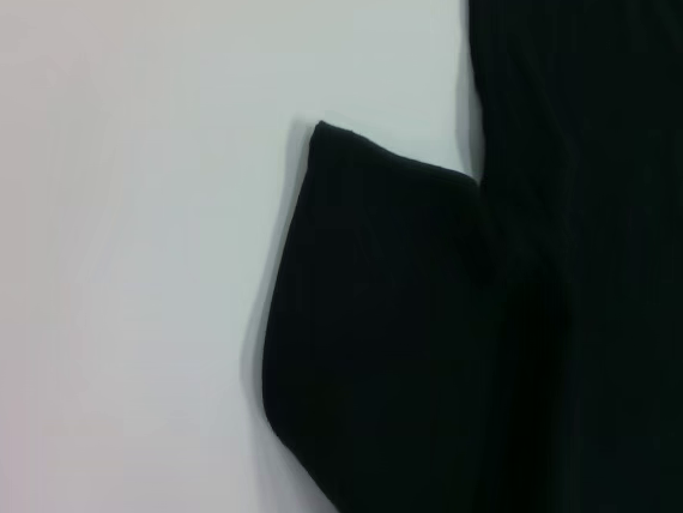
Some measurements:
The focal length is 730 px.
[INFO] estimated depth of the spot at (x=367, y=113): 10.8 in
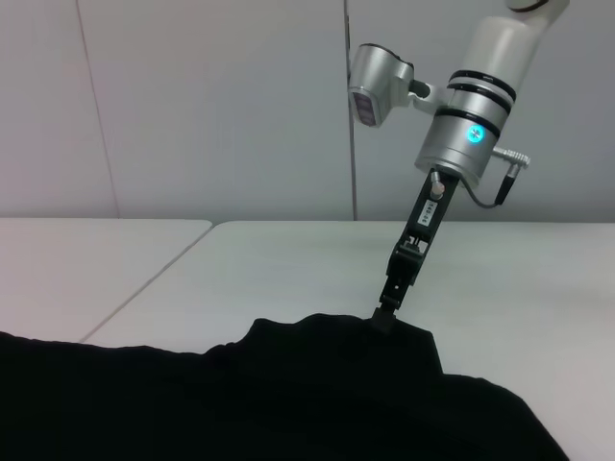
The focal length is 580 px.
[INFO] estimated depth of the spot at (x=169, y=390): 18.2 in
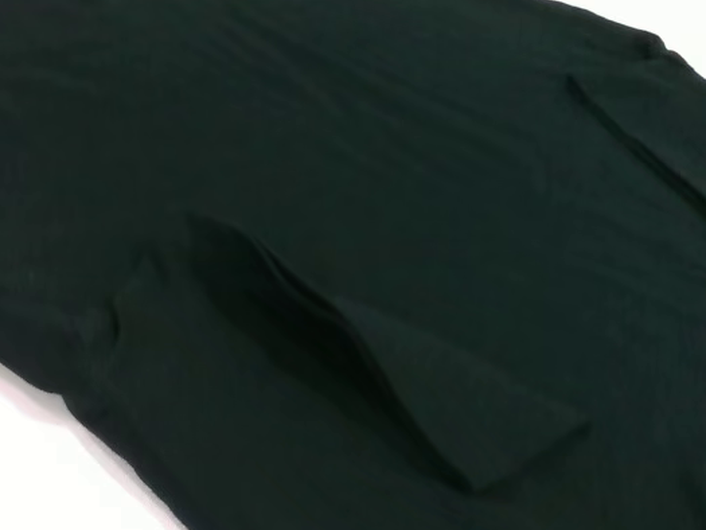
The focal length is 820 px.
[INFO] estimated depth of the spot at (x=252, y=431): 10.7 in
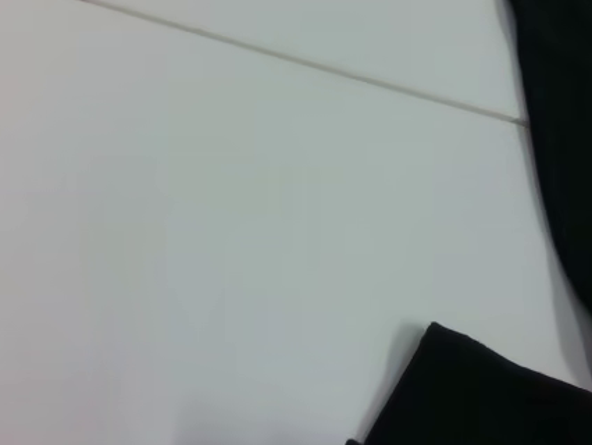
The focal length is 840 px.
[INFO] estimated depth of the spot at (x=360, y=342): 11.2 in
